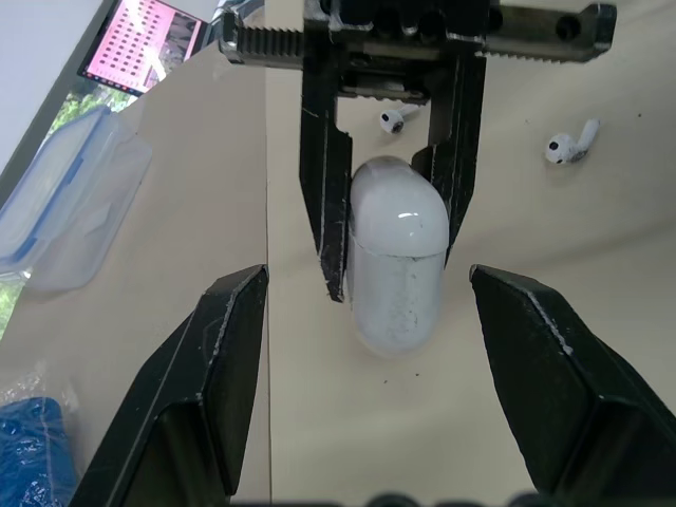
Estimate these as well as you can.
I need the length of the case. In m, please. 0.053 metres
Tell me if the case is wider than 0.01 metres. Write 1 for yes and 0 for no. 1
